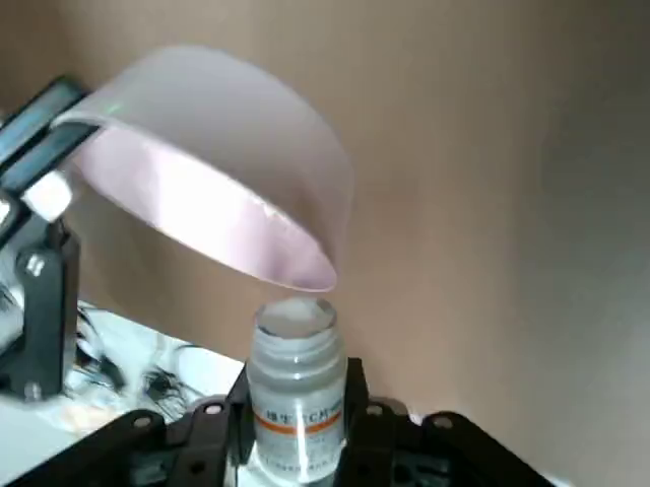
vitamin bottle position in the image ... (296, 391)
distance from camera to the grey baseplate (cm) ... not in view
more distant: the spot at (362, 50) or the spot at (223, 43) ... spot at (223, 43)
